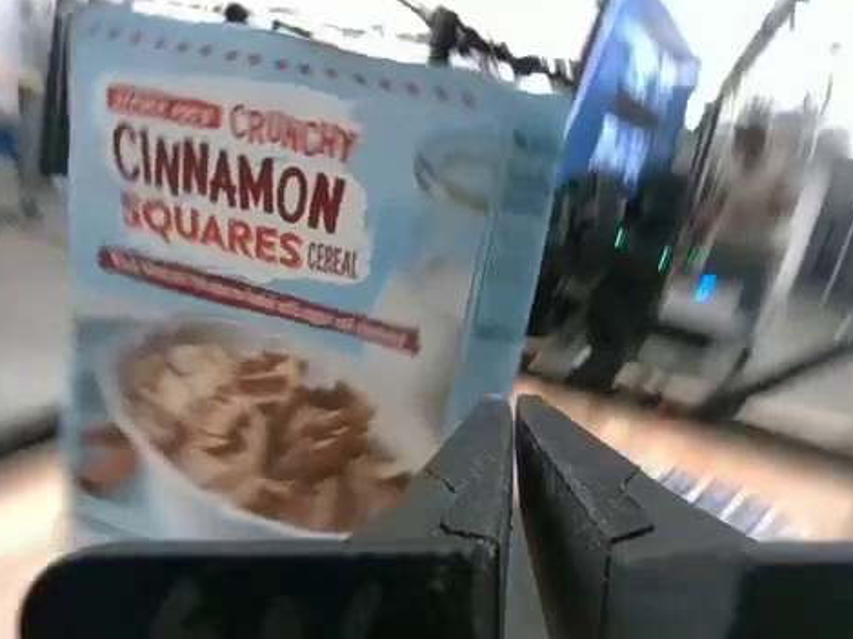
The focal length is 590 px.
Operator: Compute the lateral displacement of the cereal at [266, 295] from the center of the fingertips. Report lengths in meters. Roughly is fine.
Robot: left: 0.10 m
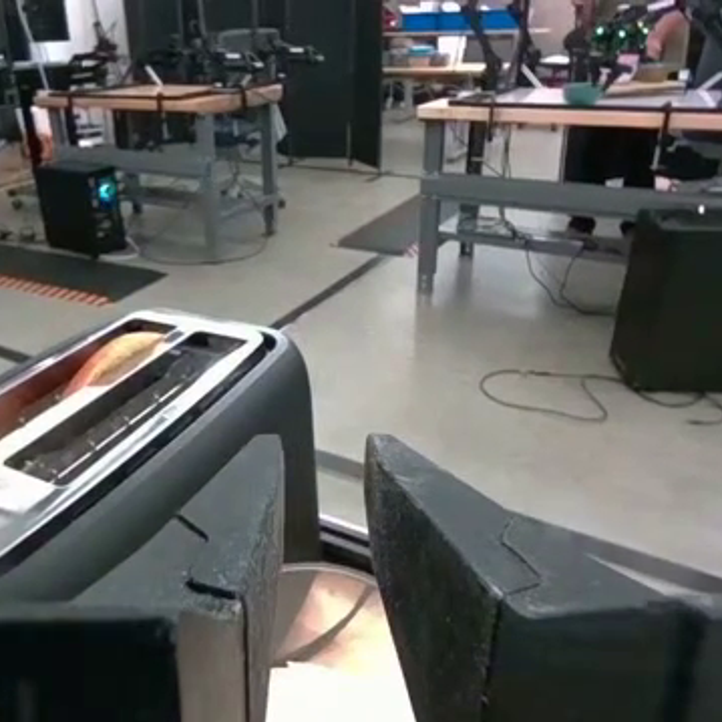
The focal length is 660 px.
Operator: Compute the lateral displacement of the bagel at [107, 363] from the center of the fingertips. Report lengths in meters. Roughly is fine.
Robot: left: 0.10 m
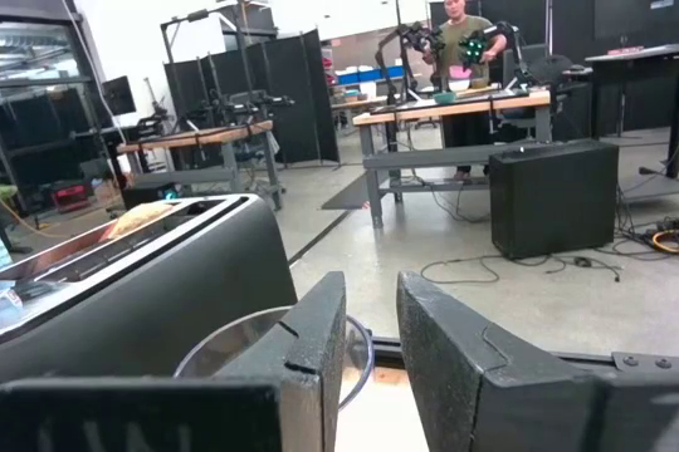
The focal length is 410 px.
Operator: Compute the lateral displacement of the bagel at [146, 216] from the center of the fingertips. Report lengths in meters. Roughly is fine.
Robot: left: 0.16 m
